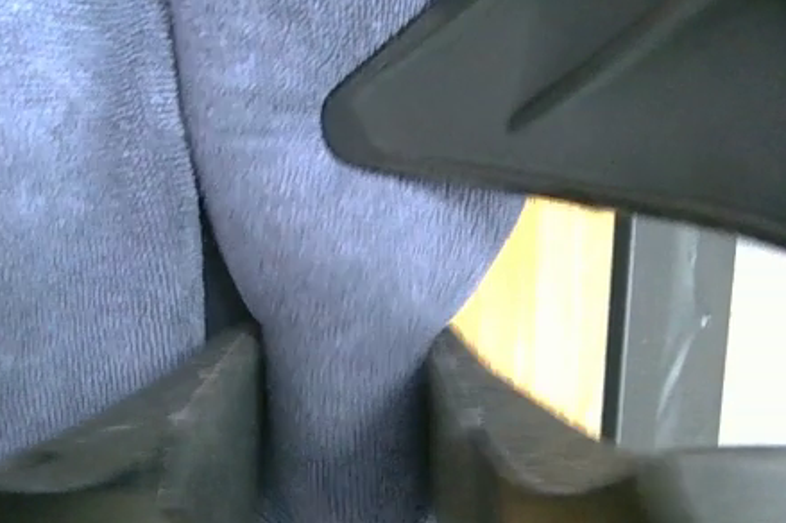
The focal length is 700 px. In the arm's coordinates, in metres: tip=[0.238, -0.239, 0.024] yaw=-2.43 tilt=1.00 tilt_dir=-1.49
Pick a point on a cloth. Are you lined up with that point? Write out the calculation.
Cloth: at (2, 86)
Going straight down, the gripper lands at: (341, 326)
Offset right in the picture: about -0.061 m
Offset up in the picture: about 0.047 m
Picture right, in the arm's axes = (cos(yaw), sin(yaw)) = (cos(-2.43), sin(-2.43)) = (-0.757, -0.653)
Picture up, in the arm's axes = (-sin(yaw), cos(yaw)) = (0.653, -0.757)
Move = offset right * picture right + offset up * picture up = -0.061 * (-0.757, -0.653) + 0.047 * (0.653, -0.757) = (0.077, 0.004) m
New position = tip + move = (0.238, -0.239) + (0.077, 0.004) = (0.315, -0.235) m
Distance to move = sqrt(0.077^2 + 0.004^2) = 0.077 m
Lined up (within 0.02 m)? 0.077 >= 0.02, so no
